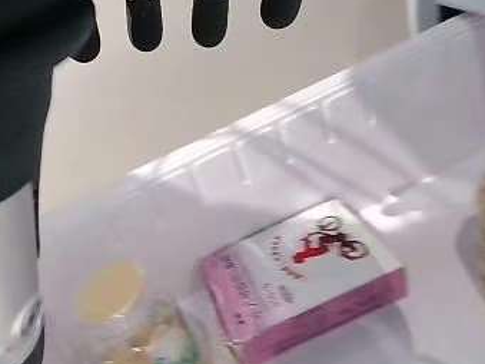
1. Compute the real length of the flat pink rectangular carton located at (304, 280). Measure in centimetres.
Around 11.0cm long.
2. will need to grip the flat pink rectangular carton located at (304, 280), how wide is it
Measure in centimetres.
It's about 7.6cm across.
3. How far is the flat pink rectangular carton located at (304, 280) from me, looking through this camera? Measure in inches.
Close to 10.5in.
